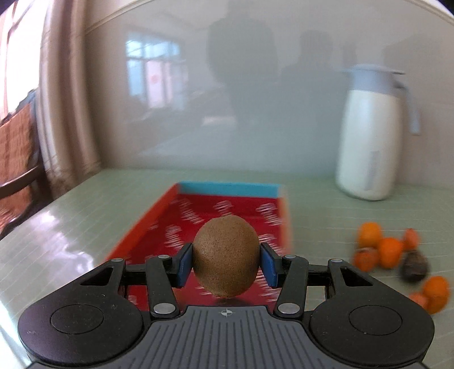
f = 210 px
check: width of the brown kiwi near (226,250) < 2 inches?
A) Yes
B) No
A) Yes
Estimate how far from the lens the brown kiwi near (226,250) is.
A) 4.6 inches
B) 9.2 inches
A) 4.6 inches
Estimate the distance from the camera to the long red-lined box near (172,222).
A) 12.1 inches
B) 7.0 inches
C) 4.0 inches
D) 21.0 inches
A) 12.1 inches
